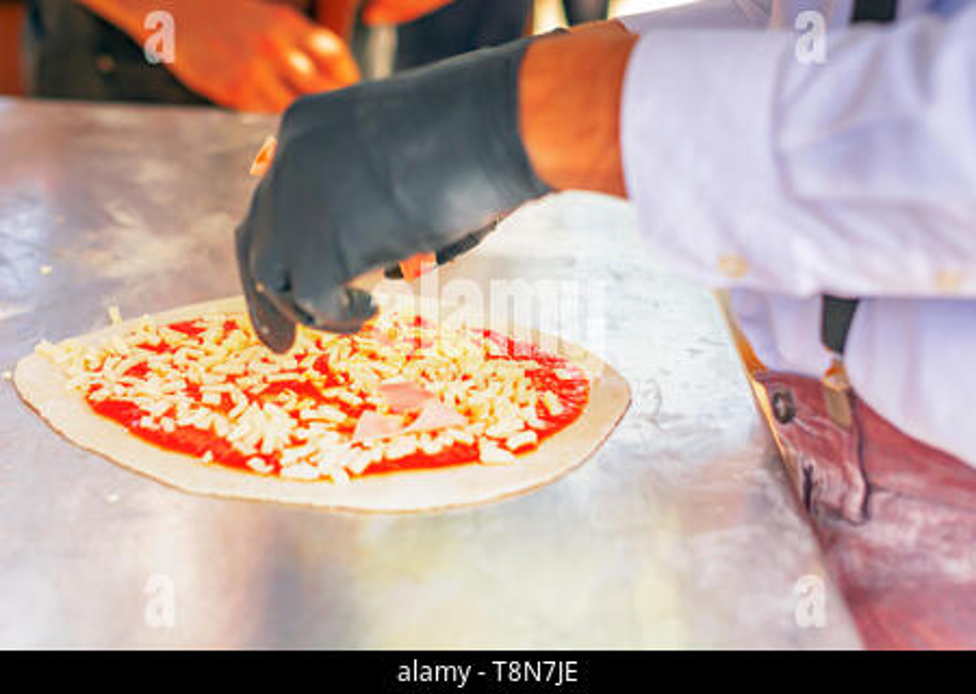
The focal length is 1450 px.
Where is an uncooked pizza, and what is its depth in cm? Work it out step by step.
Position in the image: (328, 408)
Endpoints: (20, 391), (619, 417)
Size in pixels = sqrt((619 - 20)^2 + (417 - 391)^2) = 600 px
Actual size ≈ 31.3 cm
Distance = focal length * actual size / size in pixels = 1450 * 31.3 / 600 = 75.6 cm
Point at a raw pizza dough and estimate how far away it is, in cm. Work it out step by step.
Position in the image: (322, 491)
Endpoints: (18, 391), (595, 447)
Size in pixels = sqrt((595 - 18)^2 + (447 - 391)^2) = 580 px
Actual size ≈ 28.4 cm
Distance = focal length * actual size / size in pixels = 1450 * 28.4 / 580 = 71.0 cm
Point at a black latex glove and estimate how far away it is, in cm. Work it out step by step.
Position in the image: (380, 187)
Endpoints: (246, 296), (530, 40)
Size in pixels = sqrt((530 - 246)^2 + (296 - 40)^2) = 382 px
Actual size ≈ 16.9 cm
Distance = focal length * actual size / size in pixels = 1450 * 16.9 / 382 = 64.1 cm
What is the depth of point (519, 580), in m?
0.639
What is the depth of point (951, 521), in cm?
67.5
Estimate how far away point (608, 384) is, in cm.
79.8
